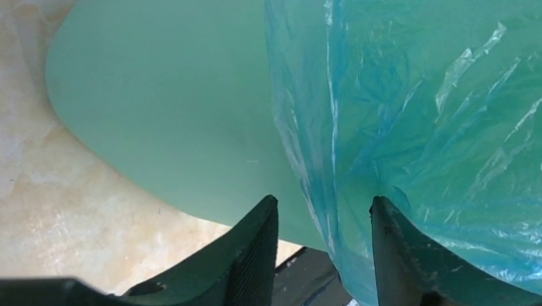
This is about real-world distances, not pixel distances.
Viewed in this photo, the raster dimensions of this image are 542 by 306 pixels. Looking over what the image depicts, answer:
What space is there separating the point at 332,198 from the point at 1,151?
7.75 inches

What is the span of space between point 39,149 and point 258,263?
20.6 cm

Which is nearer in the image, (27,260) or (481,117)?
(481,117)

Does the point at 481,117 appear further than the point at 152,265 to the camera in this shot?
No

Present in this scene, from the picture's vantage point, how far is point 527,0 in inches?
4.38

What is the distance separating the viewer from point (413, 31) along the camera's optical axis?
12.1 cm

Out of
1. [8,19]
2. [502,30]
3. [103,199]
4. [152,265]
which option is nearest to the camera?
[502,30]

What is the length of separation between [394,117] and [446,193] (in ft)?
0.092

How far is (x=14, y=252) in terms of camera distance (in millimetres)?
254

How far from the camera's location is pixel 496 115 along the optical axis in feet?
0.388

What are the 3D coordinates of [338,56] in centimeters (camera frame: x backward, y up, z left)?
(-12.7, 2.9, -2.0)

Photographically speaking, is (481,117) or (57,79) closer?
(481,117)

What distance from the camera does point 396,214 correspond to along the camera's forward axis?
12.0cm

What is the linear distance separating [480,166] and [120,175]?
0.244 metres

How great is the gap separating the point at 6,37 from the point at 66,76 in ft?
0.118

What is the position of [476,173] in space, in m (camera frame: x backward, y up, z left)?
(-0.120, -0.006, -0.061)

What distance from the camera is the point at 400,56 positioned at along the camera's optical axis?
4.84 inches

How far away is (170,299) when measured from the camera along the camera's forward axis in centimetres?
6.4

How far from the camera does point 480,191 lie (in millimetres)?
120

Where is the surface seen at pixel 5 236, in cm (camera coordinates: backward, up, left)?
(-25.1, -4.5, 14.2)

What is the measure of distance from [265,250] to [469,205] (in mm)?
63

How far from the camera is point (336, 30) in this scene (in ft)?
0.413

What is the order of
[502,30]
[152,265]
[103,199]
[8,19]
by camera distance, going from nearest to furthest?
1. [502,30]
2. [8,19]
3. [103,199]
4. [152,265]
